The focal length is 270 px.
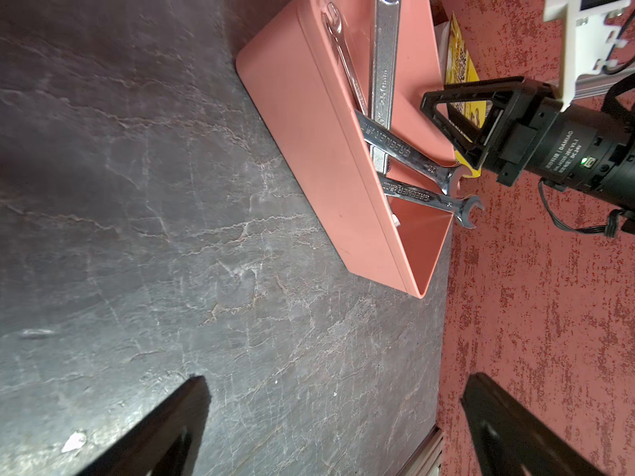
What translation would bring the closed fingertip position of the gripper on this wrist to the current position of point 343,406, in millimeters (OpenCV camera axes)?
(25, 136, 218)

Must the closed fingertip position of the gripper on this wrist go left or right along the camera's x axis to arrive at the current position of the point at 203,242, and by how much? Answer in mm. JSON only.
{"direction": "left", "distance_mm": 81}

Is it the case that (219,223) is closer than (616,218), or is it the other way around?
(219,223)

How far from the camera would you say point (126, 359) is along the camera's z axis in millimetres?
155

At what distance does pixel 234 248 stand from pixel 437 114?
0.224 m

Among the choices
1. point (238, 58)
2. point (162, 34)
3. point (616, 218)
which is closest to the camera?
point (162, 34)

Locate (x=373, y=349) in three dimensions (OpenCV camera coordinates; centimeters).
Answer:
(7.6, 14.0, 35.5)

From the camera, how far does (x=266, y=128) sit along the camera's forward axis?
210 millimetres

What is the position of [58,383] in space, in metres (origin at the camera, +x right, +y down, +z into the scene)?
(-0.122, 0.065, 0.136)

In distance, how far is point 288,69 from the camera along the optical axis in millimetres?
155

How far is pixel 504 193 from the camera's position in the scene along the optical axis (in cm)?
58.3

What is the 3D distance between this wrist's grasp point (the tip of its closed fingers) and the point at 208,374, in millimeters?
130

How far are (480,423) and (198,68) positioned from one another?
21.9 centimetres

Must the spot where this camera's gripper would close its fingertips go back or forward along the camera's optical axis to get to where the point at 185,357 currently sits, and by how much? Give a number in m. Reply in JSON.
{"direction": "forward", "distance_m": 0.083}

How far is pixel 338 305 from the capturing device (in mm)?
292

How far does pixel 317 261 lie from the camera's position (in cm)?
26.3

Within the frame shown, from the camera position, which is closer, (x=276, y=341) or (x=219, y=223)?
(x=219, y=223)

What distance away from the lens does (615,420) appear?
435 millimetres

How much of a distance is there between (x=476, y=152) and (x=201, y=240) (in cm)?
24.3

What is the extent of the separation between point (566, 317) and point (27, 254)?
0.730 m

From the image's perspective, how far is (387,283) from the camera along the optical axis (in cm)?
25.9

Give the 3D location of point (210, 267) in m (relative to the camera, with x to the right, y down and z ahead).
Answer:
(-0.071, 0.019, 0.185)

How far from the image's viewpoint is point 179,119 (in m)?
0.166

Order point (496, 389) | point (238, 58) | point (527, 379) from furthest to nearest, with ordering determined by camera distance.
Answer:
point (527, 379) → point (238, 58) → point (496, 389)

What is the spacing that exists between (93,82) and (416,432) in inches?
24.58

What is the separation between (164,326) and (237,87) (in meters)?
0.155

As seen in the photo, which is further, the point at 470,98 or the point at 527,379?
the point at 527,379
